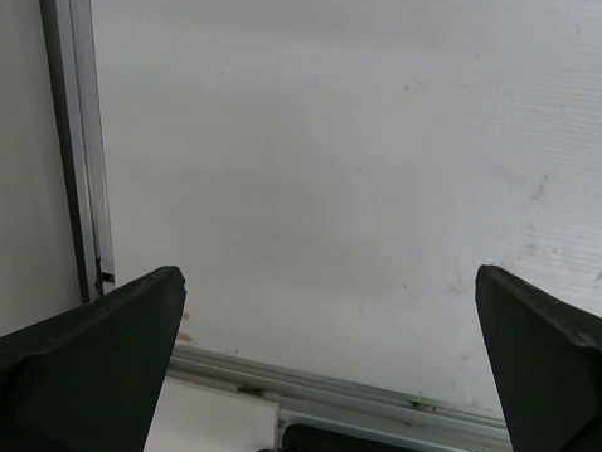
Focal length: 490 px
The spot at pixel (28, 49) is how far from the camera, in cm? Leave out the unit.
37.2
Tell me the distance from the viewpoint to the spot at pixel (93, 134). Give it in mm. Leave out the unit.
346
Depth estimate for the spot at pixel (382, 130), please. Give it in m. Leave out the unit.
0.285
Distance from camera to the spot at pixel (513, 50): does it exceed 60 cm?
no
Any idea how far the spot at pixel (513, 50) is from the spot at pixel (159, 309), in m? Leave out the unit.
0.219
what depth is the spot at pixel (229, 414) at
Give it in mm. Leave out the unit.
392
